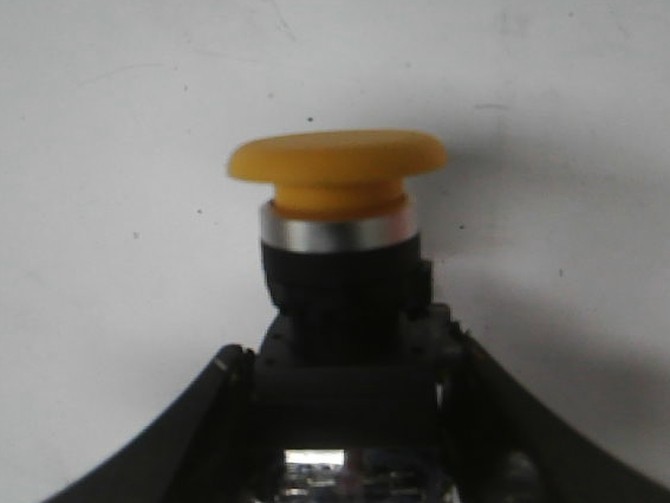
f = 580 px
[request] How far is the point at [656, 281] from me, looking through this camera? Tell me briefly.
[reply] Maybe 16.6 centimeters.
[request] Work out how far the point at [416, 152] is from the point at [593, 313]. Tell me briefly.
[reply] It comes to 8.5 centimeters.
[request] how far away is the point at [416, 152] from the camera in this shot
Tell me briefly.
[reply] Roughly 12.0 centimeters.
